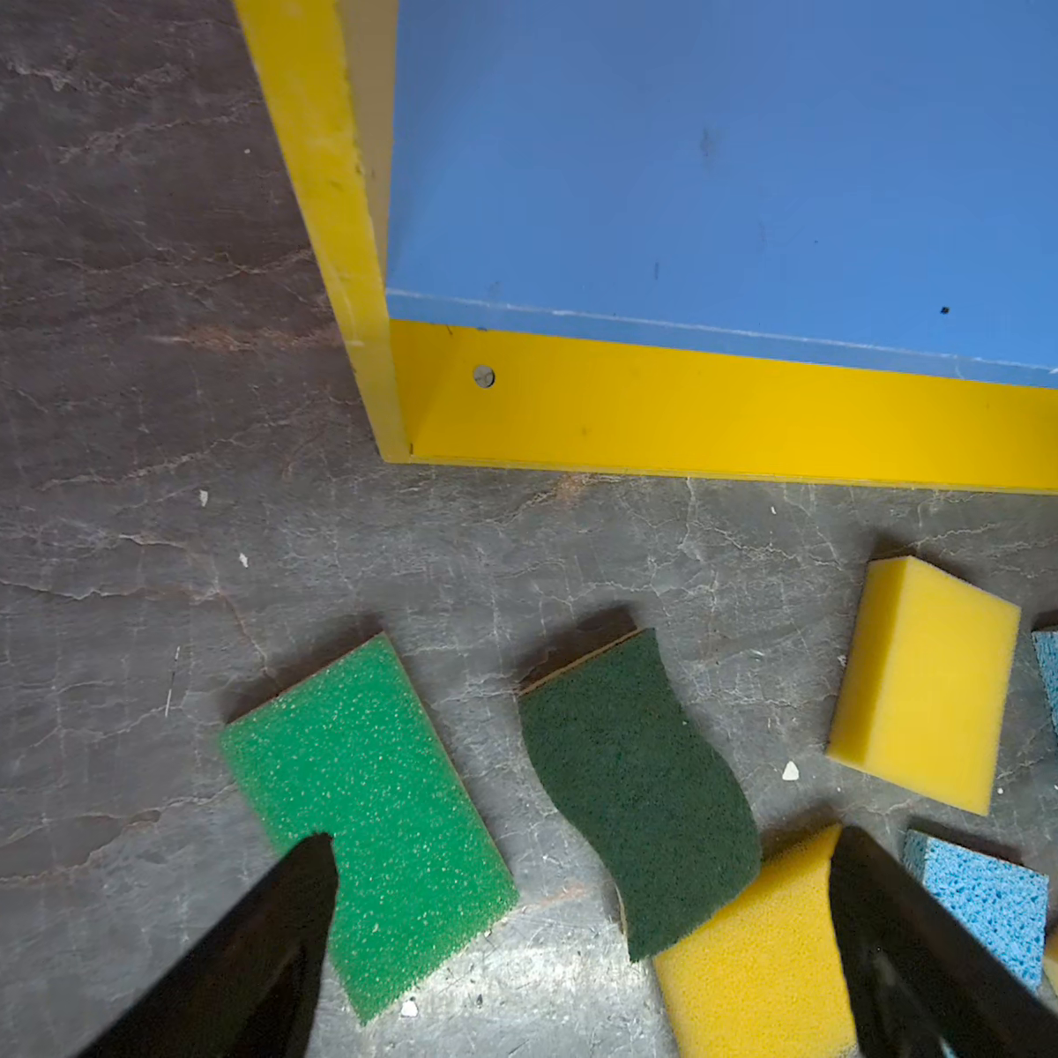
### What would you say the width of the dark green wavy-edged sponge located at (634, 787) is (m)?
0.068m

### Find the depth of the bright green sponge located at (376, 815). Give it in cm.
22.7cm

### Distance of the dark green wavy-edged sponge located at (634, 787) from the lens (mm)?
246mm

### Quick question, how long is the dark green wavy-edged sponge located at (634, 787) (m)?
0.113m

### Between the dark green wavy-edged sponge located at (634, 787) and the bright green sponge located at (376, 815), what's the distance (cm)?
10.2cm

